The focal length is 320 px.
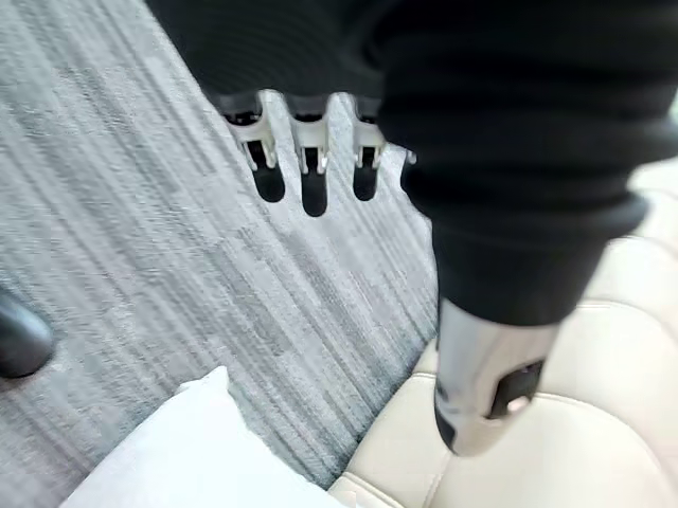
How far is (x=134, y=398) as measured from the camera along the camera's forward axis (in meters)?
0.372

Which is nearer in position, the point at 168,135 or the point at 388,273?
the point at 168,135

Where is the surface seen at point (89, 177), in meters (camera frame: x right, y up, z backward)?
(-0.304, 0.101, -0.376)

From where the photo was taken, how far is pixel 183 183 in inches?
17.20

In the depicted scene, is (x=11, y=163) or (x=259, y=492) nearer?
(x=259, y=492)

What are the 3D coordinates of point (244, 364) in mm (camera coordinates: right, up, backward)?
(-149, -143, -456)

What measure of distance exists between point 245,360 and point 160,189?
0.257m

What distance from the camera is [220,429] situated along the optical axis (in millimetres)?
337

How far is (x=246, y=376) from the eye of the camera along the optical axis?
45.6cm

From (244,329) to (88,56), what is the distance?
1.291 feet

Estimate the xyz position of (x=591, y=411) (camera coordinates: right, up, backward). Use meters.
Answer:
(0.270, -0.164, -0.358)

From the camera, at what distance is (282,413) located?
48.0 cm

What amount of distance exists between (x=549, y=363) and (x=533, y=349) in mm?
432

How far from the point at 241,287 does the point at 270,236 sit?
93mm

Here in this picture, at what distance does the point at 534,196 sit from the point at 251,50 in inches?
2.36

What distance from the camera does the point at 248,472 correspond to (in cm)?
29.0

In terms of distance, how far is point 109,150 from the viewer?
391mm

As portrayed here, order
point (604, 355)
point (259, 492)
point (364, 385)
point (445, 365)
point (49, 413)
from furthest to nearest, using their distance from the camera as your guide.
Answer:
point (364, 385) > point (604, 355) > point (49, 413) > point (259, 492) > point (445, 365)

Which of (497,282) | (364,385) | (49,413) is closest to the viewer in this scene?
(497,282)

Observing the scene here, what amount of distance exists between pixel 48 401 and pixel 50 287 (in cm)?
11.8

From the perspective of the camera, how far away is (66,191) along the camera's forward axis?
361 mm

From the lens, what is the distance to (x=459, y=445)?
0.102 meters

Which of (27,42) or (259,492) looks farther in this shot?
(27,42)
